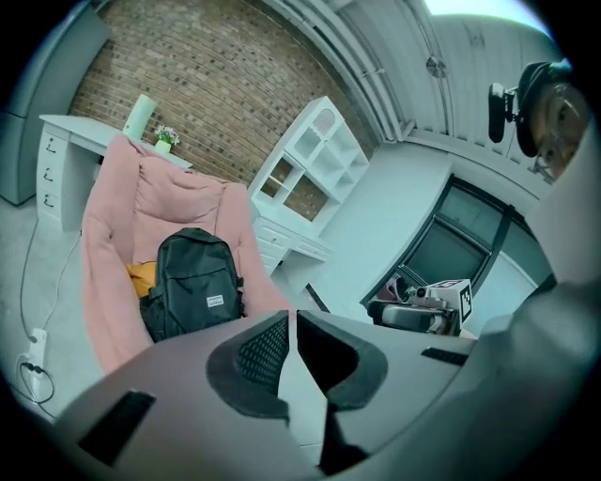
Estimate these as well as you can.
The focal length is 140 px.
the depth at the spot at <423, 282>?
roughly 1.31 m
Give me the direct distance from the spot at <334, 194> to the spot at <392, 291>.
roughly 1.41 m
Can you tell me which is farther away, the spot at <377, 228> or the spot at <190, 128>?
the spot at <377, 228>
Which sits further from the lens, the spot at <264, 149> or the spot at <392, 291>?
the spot at <392, 291>
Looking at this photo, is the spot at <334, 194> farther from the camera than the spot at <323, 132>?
yep
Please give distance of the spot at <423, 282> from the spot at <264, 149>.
roughly 2.28 m
